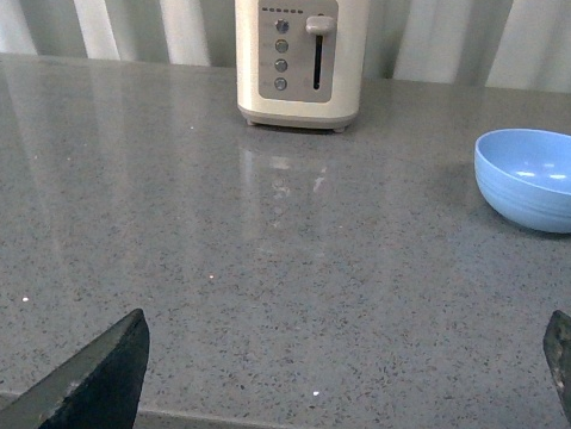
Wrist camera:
depth of the point at (535, 393)
Give it in centimeters. Round it. 26 centimeters
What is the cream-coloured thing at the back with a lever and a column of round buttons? It is a toaster.
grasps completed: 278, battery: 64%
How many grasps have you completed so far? 278 grasps
The point at (334, 179) — depth? Give it in centimeters. Round it. 48 centimeters
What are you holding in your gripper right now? Nothing, the gripper is open and empty.
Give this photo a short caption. Toaster and blue bowl on a speckled counter
